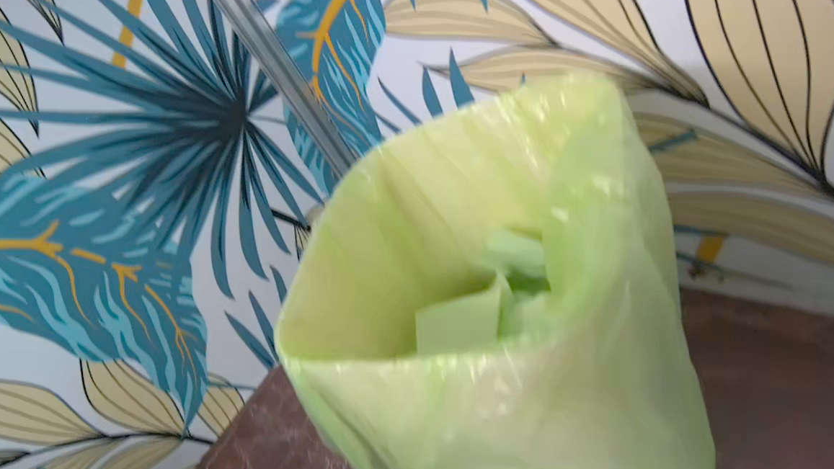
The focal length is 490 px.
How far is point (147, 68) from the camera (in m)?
0.609
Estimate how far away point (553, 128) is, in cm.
32.7
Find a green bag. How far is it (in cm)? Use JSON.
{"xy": [547, 435], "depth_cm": 21.6}
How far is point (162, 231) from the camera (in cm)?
65.8
